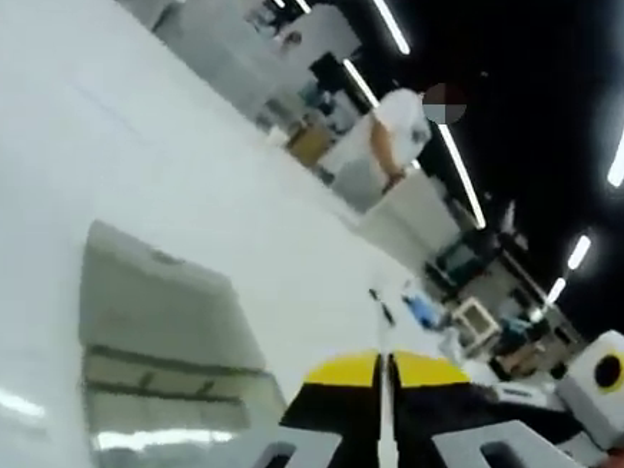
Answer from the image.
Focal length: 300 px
> does the point at 248,418 exceed 50 cm in distance from the camera
Yes or no?
No
> From the point at 397,308, how far is the point at 139,362? No need to be exact. Tell me briefly.
About 82 cm, straight-line.
> Depth reading at the point at 139,362? No need to be exact. Tell me briefly.
Approximately 17 cm.
> Say the depth of the point at 284,198. No need to be exact. Tell me briefly.
About 79 cm.
> Please compare the point at 324,36 and the point at 397,308 and say which is nearer to the camera. Tell me briefly.
the point at 397,308
> Relative to the camera, is the point at 408,402 nearer than the point at 594,108? Yes or no?
Yes
> In the actual world, the point at 248,418 is how far from the point at 324,36? No need to be exact. Tell me briefly.
Estimated: 544 cm.
